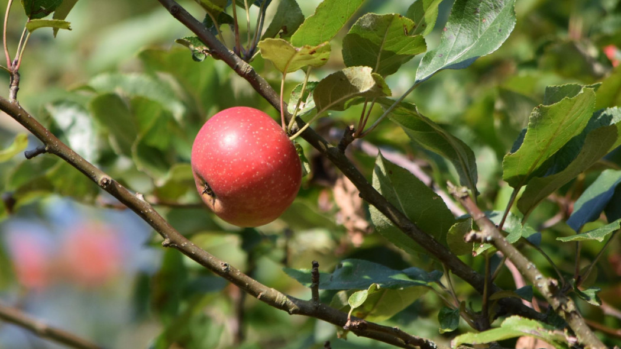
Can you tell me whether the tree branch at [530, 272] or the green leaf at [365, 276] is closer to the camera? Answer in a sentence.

Comparing the tree branch at [530, 272] and the green leaf at [365, 276], the smaller distance from the camera belongs to the tree branch.

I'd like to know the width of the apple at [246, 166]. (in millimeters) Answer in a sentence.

To fit around the apple at [246, 166], the fingers should spread 70mm.

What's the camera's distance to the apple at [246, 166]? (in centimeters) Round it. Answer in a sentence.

The distance from the camera to the apple at [246, 166] is 52cm.

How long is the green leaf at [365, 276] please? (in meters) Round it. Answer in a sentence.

Based on the photo, the length of the green leaf at [365, 276] is estimated at 0.10m.

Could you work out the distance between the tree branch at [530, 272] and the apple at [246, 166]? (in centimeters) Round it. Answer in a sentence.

The straight-line distance between the tree branch at [530, 272] and the apple at [246, 166] is 17cm.

